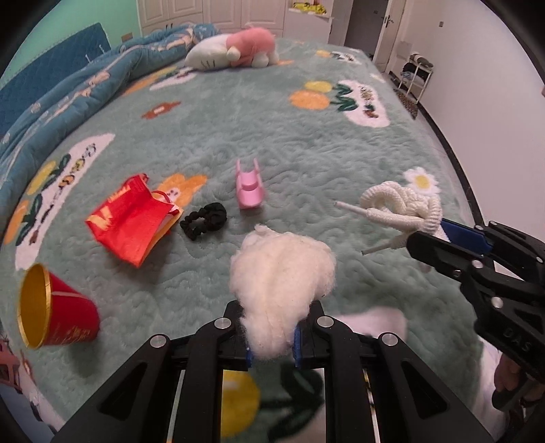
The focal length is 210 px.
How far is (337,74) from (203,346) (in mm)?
662

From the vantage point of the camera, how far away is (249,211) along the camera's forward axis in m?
0.220

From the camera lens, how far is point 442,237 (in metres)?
0.105

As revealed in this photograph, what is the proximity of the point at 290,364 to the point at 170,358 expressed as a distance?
0.114m

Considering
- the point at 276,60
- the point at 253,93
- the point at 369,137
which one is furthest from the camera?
the point at 276,60

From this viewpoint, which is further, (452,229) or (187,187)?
(187,187)

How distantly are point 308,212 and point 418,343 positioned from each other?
0.177 meters

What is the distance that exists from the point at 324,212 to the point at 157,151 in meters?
0.260

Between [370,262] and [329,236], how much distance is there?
5.0 cm

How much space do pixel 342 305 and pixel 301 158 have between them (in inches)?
7.16

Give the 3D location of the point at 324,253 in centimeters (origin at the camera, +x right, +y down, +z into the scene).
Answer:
(2.8, 1.0, 10.8)

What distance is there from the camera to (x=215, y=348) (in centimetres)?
6.5

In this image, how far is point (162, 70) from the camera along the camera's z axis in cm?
53.7

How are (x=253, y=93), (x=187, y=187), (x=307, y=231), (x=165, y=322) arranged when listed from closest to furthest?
(x=165, y=322) → (x=307, y=231) → (x=187, y=187) → (x=253, y=93)

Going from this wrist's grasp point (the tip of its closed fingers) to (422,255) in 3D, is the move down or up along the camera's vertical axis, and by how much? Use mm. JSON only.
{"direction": "up", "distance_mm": 22}

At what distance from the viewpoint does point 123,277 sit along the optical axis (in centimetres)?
17.3

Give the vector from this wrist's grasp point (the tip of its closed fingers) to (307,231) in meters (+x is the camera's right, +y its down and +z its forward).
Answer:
(0.036, -0.038, 0.078)

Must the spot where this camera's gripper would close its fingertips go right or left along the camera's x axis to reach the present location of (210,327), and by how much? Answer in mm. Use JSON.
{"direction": "left", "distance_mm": 25}

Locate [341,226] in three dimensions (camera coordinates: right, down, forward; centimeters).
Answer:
(7.3, -0.8, 21.1)

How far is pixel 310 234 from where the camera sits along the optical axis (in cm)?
20.6

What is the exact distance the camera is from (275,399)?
0.130 metres

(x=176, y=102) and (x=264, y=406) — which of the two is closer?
(x=264, y=406)

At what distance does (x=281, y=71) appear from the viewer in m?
0.428

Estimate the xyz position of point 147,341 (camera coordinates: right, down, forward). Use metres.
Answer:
(-0.048, 0.042, 0.063)

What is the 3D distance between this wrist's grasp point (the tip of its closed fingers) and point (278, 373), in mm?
77

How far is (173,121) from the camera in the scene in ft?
1.028
